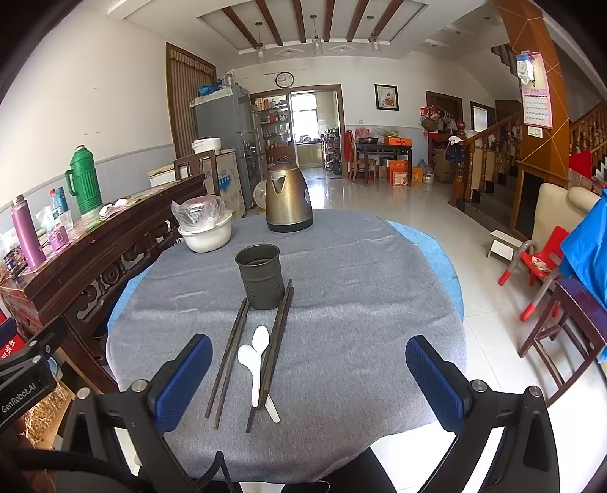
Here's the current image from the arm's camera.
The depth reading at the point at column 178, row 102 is 6 ft.
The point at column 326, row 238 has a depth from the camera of 2 ft.
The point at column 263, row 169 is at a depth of 12 ft.
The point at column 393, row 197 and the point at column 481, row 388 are 11 ft apart.
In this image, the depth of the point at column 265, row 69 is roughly 11 ft.
